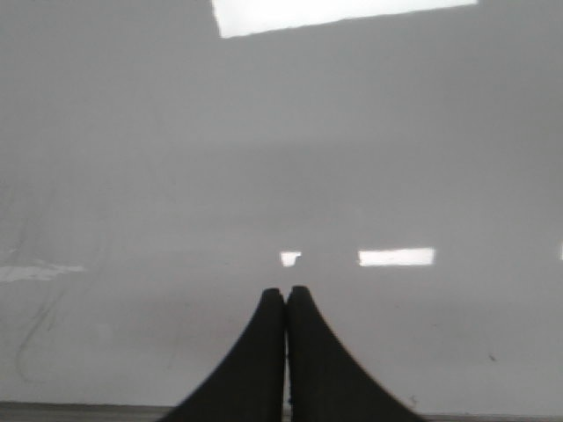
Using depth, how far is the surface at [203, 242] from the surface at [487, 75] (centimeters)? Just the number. 15.5
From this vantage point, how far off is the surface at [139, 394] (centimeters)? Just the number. 20.8
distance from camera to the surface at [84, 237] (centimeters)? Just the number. 21.4
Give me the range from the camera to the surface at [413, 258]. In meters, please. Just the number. 0.200
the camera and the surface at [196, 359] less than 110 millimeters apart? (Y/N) N
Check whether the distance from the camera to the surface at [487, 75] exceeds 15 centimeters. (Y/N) Y
